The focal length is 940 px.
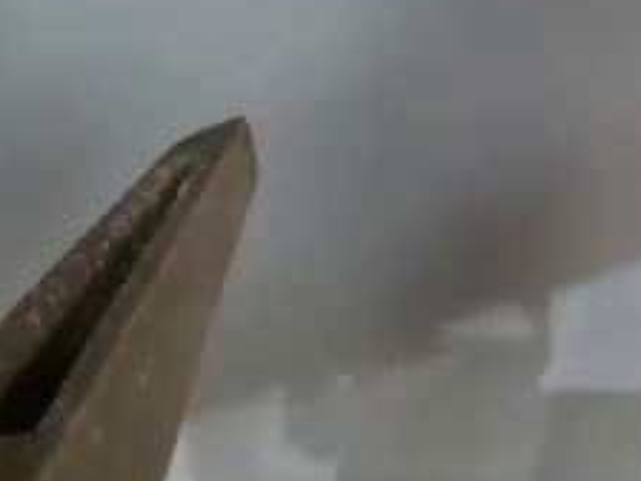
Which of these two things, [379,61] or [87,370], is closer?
[87,370]

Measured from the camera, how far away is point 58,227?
0.810 ft

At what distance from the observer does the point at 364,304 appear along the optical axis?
0.224m

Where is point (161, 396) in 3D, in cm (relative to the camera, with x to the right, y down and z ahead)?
(-1.6, 1.7, 10.7)

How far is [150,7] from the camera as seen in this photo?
0.267m

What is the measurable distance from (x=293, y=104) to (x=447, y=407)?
89mm

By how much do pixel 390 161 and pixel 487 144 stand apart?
25 mm

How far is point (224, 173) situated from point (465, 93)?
0.425ft

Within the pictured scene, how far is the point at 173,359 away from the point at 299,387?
0.112 metres

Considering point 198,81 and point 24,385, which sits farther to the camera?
point 198,81

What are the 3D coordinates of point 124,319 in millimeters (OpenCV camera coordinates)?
(-18, 8, 97)

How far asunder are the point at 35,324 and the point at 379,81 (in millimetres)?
164

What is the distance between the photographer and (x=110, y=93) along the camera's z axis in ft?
0.850

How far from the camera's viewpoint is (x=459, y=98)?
24.0 cm

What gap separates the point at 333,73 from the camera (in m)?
0.250

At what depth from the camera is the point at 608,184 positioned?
22.4 cm

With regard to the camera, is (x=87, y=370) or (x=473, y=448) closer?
(x=87, y=370)

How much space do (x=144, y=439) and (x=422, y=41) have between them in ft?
0.559

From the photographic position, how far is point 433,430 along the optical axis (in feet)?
0.688

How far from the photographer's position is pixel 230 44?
25.9cm

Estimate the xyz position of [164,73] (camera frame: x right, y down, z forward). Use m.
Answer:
(-0.039, -0.044, 0.259)
